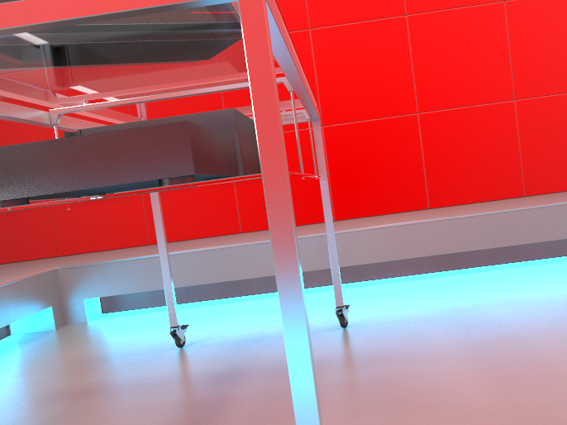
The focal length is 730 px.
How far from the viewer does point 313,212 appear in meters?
3.87

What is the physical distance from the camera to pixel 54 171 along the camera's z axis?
1.06 meters

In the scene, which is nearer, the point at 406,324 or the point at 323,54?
the point at 406,324

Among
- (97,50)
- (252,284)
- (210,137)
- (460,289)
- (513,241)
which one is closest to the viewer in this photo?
(97,50)

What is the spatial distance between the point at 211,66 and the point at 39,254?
3.00 m

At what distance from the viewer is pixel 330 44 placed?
3.82 meters

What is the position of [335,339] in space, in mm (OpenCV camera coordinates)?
(155, 374, 2138)

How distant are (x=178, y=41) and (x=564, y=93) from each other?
3130 millimetres

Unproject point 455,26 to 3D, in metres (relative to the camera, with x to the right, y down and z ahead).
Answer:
(0.88, -0.95, 3.77)

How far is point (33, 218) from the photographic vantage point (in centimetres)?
400

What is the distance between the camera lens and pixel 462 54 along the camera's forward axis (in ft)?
12.4

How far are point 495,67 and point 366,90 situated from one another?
0.67 metres

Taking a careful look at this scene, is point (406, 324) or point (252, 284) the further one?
point (252, 284)

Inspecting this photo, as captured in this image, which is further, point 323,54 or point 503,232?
point 323,54

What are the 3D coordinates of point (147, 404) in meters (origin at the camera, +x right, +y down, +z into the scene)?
(-0.32, 0.45, 1.72)

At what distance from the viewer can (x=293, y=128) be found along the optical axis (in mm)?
3860

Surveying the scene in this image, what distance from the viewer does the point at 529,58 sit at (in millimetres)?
3740

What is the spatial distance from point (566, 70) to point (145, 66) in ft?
10.0

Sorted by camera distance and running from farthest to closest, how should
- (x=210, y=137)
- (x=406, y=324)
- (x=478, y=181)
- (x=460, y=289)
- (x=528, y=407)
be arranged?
(x=478, y=181) > (x=460, y=289) > (x=406, y=324) > (x=528, y=407) > (x=210, y=137)

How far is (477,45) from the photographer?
3.76 meters

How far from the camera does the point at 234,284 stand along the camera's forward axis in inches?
130

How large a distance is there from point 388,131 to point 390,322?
1.73 m

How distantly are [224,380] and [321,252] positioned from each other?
1298 millimetres
